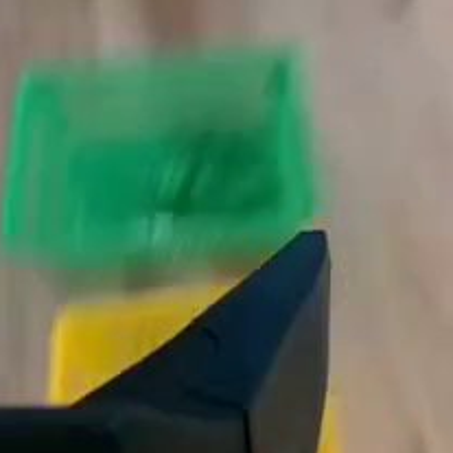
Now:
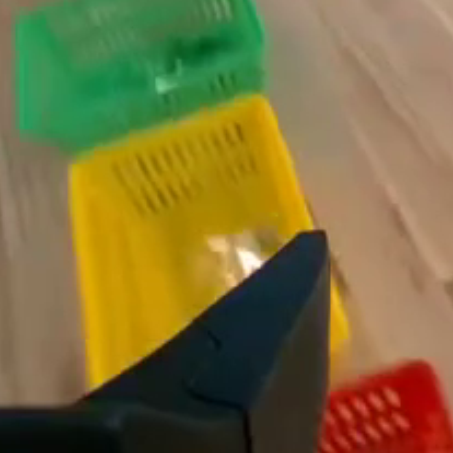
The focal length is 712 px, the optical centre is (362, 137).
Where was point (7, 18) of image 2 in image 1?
[2, 36]
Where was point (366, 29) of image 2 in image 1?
[420, 179]
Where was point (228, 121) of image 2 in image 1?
hidden
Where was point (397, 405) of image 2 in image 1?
out of view
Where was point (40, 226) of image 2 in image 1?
out of view
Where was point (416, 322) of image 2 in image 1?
out of view
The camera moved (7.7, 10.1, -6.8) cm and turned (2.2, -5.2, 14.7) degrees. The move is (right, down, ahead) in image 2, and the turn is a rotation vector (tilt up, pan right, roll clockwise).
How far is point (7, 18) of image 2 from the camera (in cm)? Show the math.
Same point in image 1: (2, 36)
Lens distortion: small
Without the rotation = (2, 36) rotated by (-2.2, 5.2, -14.7) degrees = (70, 149)
Shift in y = 149 - 18 = 131 px
Pixels from centre = 149 - 137 = 12 px
Depth = (focal length · move down - pixels from centre · move ahead) / shift = (712 · 10.1 - 12 · (-6.8)) / 131 = (7191.2 - (-81.6)) / 131 = 7272.8 / 131 = 55.5 cm
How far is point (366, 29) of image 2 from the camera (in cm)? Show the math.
Same point in image 1: (420, 179)
Lens distortion: small
Without the rotation = (420, 179) rotated by (-2.2, 5.2, -14.7) degrees = (498, 182)
Shift in y = 182 - 29 = 153 px
Pixels from centre = 182 - 137 = 45 px
Depth = (focal length · move down - pixels from centre · move ahead) / shift = (712 · 10.1 - 45 · (-6.8)) / 153 = (7191.2 - (-306)) / 153 = 7497.2 / 153 = 49.0 cm
